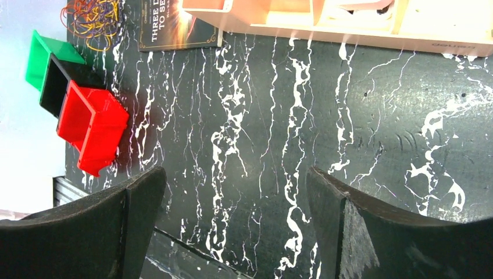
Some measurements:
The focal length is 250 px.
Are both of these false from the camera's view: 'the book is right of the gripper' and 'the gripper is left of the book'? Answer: yes
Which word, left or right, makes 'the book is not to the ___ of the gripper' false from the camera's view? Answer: left
